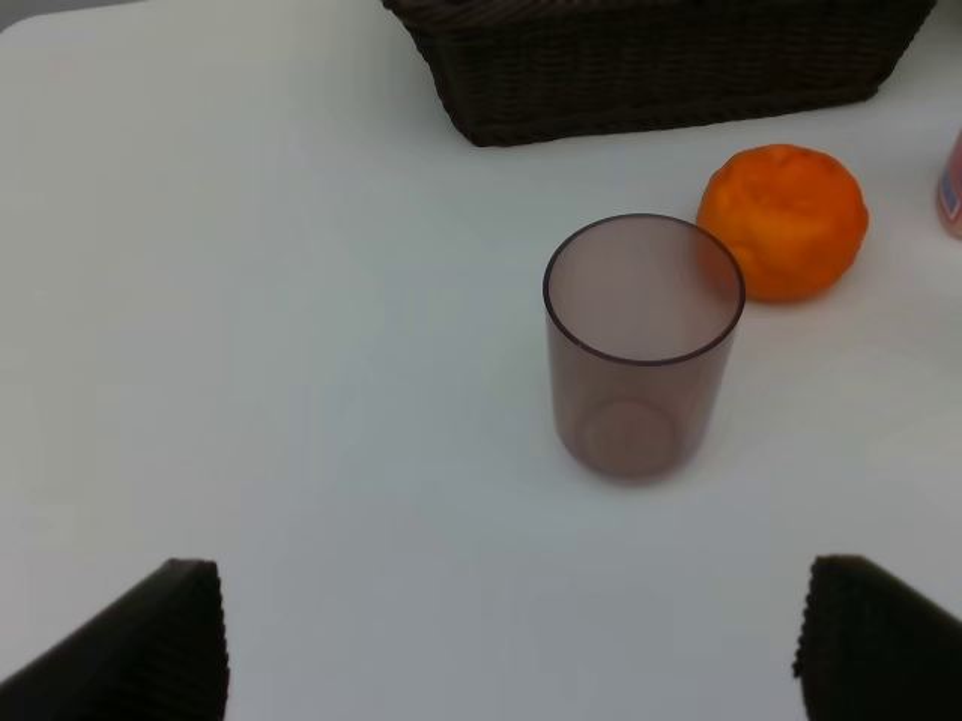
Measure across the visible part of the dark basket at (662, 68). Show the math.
Physical span ≈ 24.7 cm
Edges: (432, 73), (890, 73)
Span in pixels = 890 - 432 = 458 px
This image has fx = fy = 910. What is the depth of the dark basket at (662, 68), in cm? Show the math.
Depth = focal length * physical span / span in pixels = 910 * 24.7 / 458 = 49.1 cm
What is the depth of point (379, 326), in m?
0.452
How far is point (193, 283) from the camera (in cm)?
47.5
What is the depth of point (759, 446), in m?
0.402
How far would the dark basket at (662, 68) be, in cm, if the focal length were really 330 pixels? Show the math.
Depth = focal length * physical span / span in pixels = 330 * 24.7 / 458 = 17.8 cm
